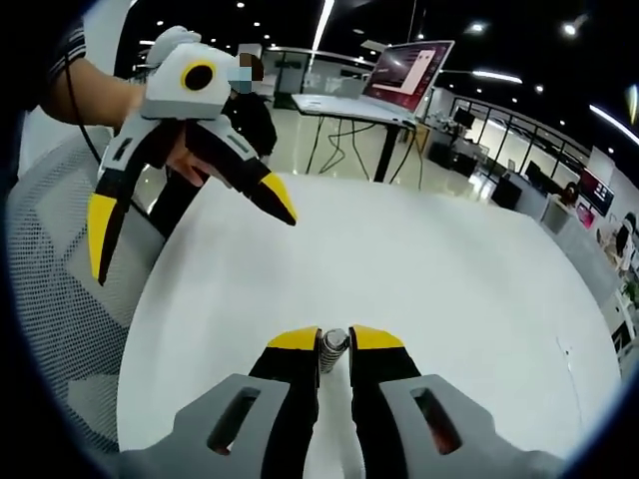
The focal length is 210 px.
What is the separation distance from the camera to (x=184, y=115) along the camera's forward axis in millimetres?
122

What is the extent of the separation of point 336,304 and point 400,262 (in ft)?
0.36

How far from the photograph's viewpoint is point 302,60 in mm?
4069

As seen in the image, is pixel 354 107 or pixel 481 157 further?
pixel 481 157

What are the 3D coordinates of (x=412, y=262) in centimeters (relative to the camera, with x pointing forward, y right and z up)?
(25.8, 11.0, -3.4)

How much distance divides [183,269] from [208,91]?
0.17 m

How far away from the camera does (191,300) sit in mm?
160

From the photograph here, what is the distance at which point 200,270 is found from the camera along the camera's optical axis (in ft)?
0.62

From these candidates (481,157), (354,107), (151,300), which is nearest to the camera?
(151,300)

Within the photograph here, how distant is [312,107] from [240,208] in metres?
0.23

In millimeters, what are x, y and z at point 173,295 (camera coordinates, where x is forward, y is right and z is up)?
(157, -148, -57)

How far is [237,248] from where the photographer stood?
224 millimetres

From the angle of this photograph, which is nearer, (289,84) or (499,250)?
(499,250)

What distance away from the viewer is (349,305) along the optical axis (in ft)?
0.63

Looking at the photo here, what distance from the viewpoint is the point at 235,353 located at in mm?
134

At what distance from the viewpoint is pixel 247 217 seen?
27.3cm

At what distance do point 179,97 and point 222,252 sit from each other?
0.545 ft

